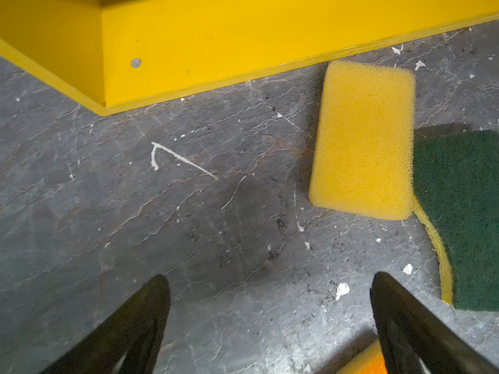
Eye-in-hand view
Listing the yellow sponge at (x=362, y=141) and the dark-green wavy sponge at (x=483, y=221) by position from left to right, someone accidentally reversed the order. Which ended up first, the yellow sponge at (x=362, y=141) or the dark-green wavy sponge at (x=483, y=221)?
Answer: the dark-green wavy sponge
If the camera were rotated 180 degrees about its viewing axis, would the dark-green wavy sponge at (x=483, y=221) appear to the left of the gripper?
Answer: yes
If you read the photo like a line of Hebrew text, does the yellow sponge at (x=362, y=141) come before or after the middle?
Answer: before
